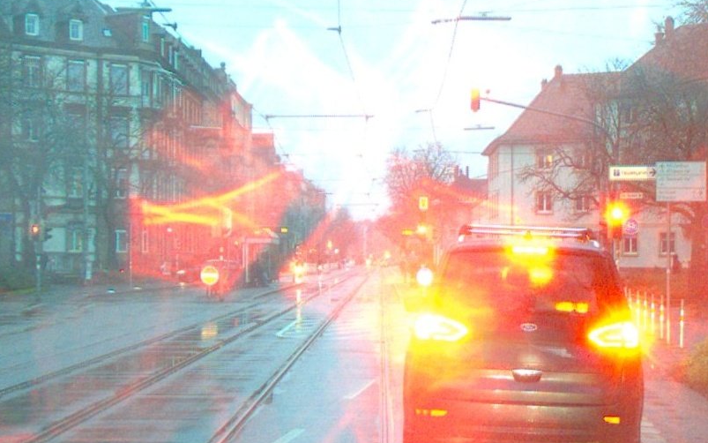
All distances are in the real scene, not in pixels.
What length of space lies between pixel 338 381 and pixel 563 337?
1665mm

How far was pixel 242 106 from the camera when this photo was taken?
173 ft

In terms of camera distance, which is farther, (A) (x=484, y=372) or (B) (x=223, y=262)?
(B) (x=223, y=262)

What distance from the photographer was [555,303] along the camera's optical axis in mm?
10268

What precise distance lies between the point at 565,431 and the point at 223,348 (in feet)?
141

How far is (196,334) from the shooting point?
5244cm

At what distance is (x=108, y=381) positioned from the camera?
5183cm

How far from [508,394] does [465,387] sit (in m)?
0.32

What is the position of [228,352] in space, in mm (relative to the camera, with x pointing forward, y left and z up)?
(52613, 4556, -4589)

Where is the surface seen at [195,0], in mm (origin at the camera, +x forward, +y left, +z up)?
(52214, 5697, 7563)

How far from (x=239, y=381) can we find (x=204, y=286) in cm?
355

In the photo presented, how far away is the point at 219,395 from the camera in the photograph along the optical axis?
172 feet

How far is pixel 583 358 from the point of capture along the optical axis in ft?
33.6

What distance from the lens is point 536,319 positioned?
10.2 m

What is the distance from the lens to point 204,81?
52.6m

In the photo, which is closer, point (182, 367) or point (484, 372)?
point (484, 372)

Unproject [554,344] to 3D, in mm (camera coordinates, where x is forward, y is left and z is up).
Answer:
(10268, -1457, -852)

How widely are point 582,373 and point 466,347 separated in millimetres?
862

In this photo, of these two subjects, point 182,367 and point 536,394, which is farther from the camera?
point 182,367

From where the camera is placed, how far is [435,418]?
10264mm

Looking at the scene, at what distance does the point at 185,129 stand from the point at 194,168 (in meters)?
1.36
